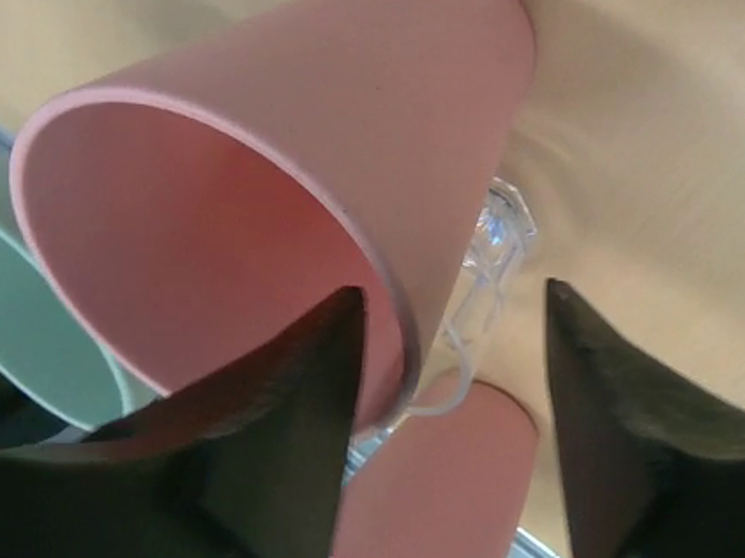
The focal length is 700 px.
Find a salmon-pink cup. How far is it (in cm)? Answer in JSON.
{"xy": [318, 150], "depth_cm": 10.8}
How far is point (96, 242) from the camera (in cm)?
14.9
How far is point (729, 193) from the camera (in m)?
0.21
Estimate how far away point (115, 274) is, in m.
0.15
